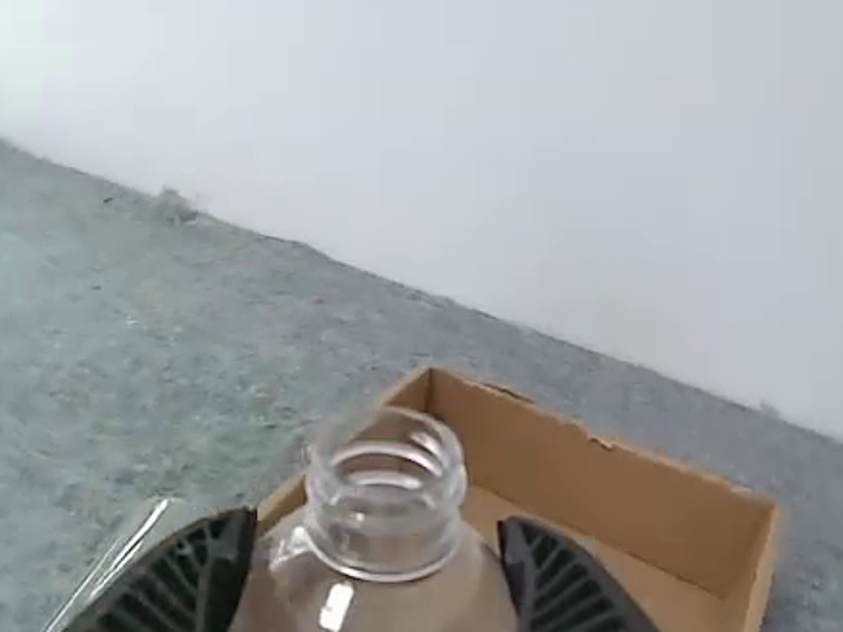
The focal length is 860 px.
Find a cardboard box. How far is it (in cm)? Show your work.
Location: (680, 534)
Edges: (430, 369), (759, 619)
Size in pixels = sqrt((759 - 430)^2 + (619 - 369)^2) = 413 px
Physical size ≈ 16.7 cm
Distance = focal length * physical size / size in pixels = 860 * 16.7 / 413 = 34.8 cm
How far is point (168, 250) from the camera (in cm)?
58.3
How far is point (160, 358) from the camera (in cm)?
47.0
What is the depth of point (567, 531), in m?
0.39
